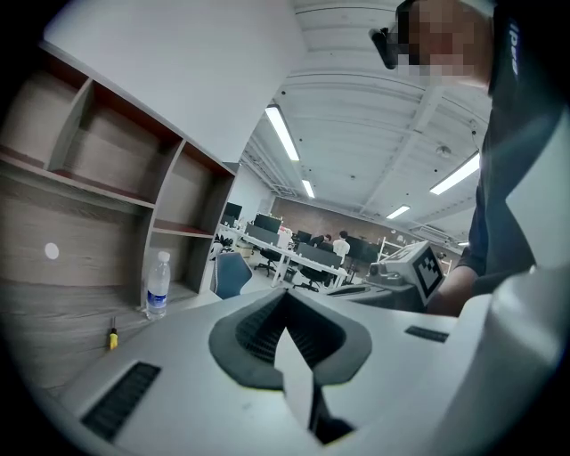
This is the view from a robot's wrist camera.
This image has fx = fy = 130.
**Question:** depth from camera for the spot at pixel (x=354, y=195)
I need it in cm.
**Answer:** The depth is 376.8cm.

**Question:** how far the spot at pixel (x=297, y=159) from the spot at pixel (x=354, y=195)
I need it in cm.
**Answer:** Approximately 239.2cm.

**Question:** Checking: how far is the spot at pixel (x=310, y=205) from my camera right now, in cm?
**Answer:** Estimated at 451.5cm.

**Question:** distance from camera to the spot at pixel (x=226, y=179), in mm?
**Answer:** Somewhere near 528mm.

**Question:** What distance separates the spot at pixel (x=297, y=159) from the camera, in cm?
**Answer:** Close to 233.2cm.

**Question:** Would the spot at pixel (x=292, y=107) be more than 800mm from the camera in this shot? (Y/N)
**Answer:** Y

